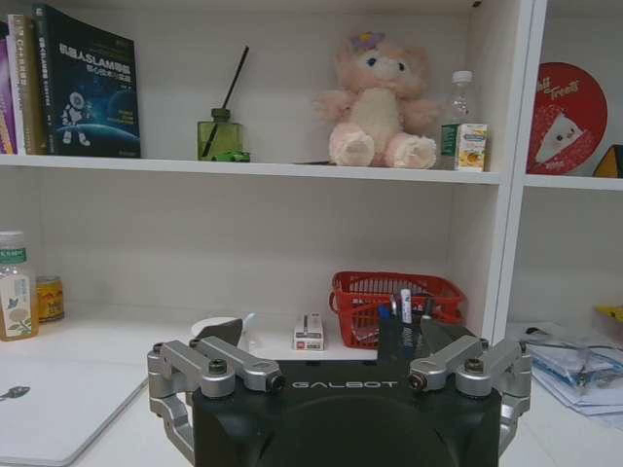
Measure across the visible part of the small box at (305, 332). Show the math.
True size ~ 5.6 cm
Edge pixels: (294, 332), (322, 332)
Apparent size = 322 - 294 = 28 px
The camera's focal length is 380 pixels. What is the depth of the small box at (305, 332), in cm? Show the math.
Depth = focal length * true size / apparent size = 380 * 5.6 / 28 = 76.0 cm
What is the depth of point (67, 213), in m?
0.901
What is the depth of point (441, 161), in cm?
71.7
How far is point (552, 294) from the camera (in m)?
0.870
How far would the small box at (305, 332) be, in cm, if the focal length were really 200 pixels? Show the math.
Depth = focal length * true size / apparent size = 200 * 5.6 / 28 = 40.0 cm
